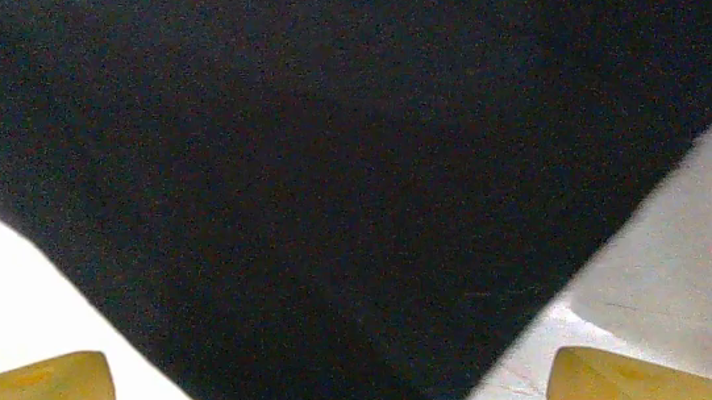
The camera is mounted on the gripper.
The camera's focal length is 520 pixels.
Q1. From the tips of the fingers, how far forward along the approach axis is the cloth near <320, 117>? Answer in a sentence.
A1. To be level with the cloth near <320, 117>, the gripper must still advance 54mm.

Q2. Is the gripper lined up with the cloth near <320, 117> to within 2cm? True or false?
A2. False.

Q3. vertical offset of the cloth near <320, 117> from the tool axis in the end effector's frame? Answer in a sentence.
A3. The TCP, moving up or down in the gripper frame to center on the cloth near <320, 117>, needs to go 30mm up.

